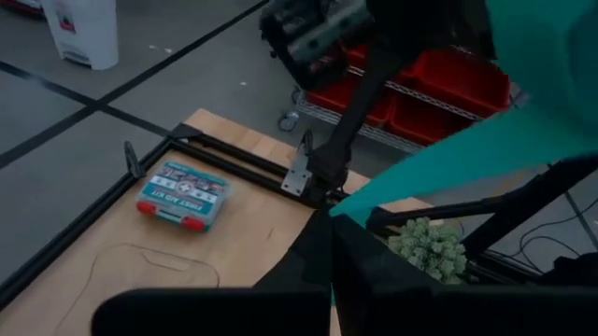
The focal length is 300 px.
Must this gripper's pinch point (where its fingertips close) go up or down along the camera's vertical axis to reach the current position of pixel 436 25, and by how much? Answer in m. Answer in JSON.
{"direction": "up", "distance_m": 0.093}

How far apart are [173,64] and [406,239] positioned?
235.0 cm

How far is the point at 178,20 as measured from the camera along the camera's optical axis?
290.1cm

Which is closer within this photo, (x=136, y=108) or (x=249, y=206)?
(x=249, y=206)

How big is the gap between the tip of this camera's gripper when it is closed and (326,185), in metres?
0.567

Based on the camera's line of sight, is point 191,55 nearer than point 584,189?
Yes

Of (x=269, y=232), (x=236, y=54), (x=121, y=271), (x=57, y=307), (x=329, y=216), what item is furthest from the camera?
(x=236, y=54)

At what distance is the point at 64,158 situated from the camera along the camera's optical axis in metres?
1.485

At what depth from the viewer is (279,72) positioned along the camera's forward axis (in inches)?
107.46

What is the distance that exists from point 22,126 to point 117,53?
2.723ft

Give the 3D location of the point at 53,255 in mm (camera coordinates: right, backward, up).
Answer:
(-396, -480, -136)

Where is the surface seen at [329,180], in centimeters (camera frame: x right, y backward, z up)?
(6.1, -64.7, -1.9)

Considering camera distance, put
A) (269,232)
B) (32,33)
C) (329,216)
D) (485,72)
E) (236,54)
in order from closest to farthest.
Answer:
1. (329,216)
2. (269,232)
3. (485,72)
4. (32,33)
5. (236,54)

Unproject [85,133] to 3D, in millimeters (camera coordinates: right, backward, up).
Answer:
(-1179, -1633, 206)

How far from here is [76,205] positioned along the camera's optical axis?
4.386ft

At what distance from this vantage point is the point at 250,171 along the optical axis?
2.352ft

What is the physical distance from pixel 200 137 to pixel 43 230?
0.992 metres

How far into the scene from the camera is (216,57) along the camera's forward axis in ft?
8.542

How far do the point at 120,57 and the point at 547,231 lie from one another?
347.5cm

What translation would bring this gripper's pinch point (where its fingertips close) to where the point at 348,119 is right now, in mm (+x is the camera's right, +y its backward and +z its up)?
(81, -477, 119)

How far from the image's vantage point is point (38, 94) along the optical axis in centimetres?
172.9

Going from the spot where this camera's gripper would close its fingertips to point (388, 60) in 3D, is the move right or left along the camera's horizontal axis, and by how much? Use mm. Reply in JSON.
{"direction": "right", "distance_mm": 141}

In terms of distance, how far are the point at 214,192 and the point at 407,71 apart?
156.9 centimetres

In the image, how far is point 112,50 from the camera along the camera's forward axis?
2.043 meters

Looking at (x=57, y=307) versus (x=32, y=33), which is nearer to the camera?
(x=57, y=307)

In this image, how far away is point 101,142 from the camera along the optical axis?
1.621m

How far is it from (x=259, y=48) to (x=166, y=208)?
271.1 cm
